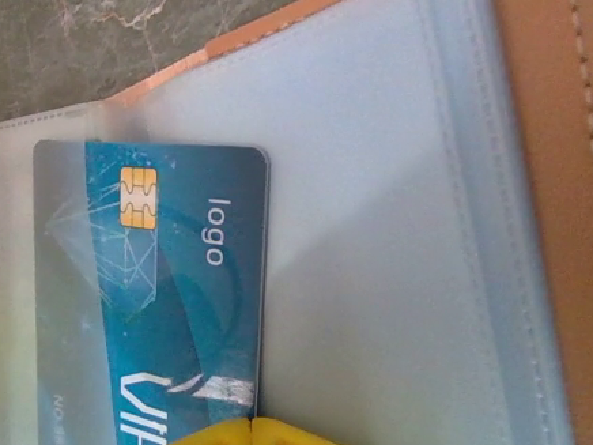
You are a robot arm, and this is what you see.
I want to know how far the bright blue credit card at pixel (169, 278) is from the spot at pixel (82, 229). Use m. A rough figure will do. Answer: 0.02 m
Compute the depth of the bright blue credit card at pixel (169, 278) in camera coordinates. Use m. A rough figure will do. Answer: 0.09 m
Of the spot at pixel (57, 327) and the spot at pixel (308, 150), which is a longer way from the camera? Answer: The spot at pixel (57, 327)
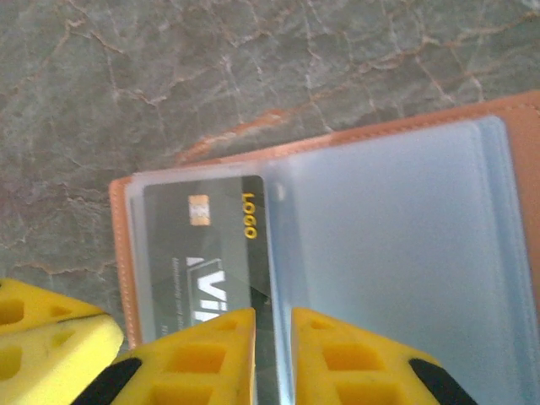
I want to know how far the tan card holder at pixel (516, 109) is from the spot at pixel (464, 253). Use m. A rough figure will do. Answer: 0.04 m
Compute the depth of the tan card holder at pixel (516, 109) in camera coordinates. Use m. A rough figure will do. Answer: 0.09 m
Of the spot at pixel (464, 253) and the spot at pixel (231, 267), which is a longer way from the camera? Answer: The spot at pixel (231, 267)
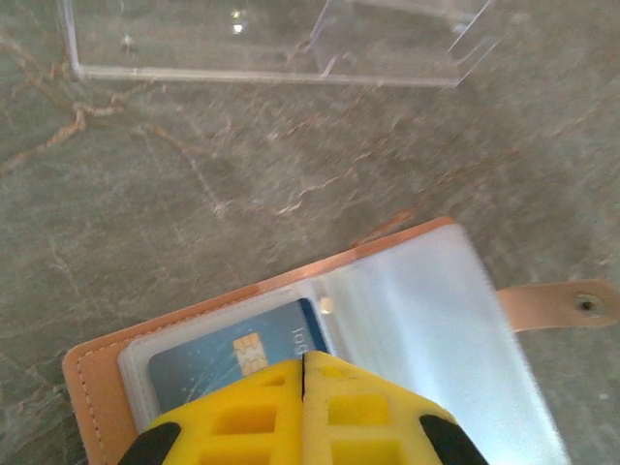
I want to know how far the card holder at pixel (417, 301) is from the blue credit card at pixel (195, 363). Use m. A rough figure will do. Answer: 0.09 m
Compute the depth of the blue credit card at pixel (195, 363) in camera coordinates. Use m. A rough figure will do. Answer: 0.11 m
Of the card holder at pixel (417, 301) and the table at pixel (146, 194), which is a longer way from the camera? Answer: The card holder
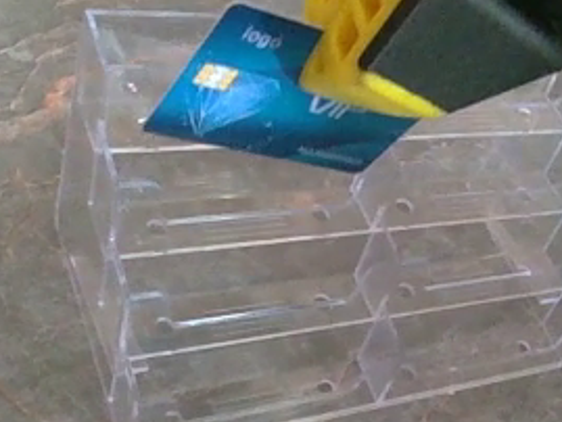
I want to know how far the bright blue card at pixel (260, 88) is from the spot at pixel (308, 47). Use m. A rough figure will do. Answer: 0.02 m
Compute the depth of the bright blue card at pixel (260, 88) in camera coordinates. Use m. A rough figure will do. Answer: 0.24 m
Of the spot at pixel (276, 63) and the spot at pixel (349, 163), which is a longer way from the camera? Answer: The spot at pixel (349, 163)
